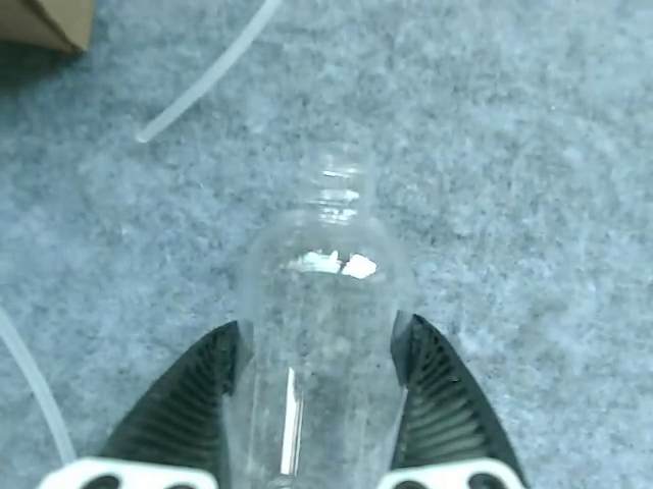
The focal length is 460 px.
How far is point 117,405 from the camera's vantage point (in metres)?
0.14

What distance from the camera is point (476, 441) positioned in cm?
8.5

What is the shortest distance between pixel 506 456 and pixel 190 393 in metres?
0.06

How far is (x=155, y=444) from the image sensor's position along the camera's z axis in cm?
8.3

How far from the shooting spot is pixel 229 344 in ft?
0.38

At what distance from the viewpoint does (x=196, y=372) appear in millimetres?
103

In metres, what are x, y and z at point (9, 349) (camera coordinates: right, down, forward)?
(-0.099, 0.032, 0.138)

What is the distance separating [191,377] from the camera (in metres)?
0.10

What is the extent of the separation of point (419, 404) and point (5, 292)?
4.94 inches

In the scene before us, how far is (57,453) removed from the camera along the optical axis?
0.464ft

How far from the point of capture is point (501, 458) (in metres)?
0.08

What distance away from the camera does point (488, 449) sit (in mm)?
84

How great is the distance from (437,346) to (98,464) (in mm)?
74

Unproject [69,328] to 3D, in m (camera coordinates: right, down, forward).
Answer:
(-0.082, 0.025, 0.140)

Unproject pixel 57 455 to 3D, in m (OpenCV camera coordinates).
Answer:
(-0.087, 0.065, 0.141)
